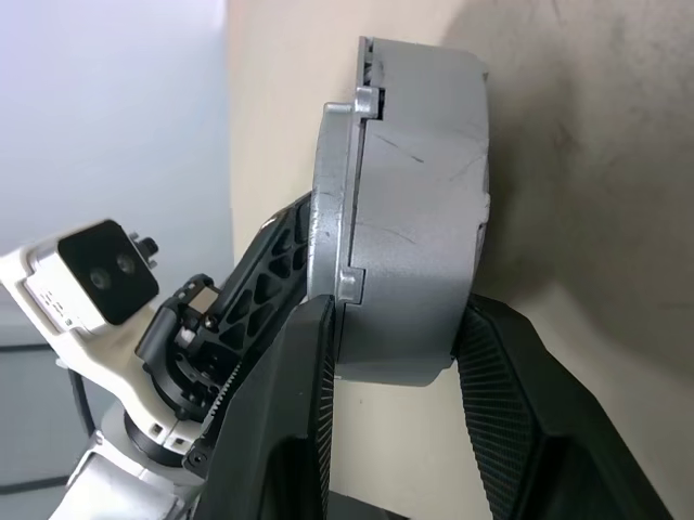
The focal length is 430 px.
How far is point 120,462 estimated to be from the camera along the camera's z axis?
0.181 m

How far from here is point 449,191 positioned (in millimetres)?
82

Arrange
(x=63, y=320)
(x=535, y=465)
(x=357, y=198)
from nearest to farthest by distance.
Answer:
(x=535, y=465)
(x=357, y=198)
(x=63, y=320)

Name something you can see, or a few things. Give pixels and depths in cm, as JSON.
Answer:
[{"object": "drum wall", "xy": [418, 217], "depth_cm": 8.2}]

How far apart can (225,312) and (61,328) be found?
0.058 meters

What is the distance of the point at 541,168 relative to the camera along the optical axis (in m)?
0.101

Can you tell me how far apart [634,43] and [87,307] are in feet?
0.553

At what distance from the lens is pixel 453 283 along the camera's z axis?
0.082 m

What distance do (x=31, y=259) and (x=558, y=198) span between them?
0.536 feet

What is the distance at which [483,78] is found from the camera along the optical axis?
9.0 cm

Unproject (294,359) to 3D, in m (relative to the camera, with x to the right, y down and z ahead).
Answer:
(-0.008, 0.016, 0.069)

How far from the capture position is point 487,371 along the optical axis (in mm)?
74

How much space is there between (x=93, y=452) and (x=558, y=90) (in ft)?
0.721

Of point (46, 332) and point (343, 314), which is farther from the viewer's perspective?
point (46, 332)

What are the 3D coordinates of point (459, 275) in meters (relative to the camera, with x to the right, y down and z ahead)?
(0.022, 0.003, 0.082)

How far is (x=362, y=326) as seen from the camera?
0.087 m

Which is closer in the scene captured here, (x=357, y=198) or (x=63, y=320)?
(x=357, y=198)

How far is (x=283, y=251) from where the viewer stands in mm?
153
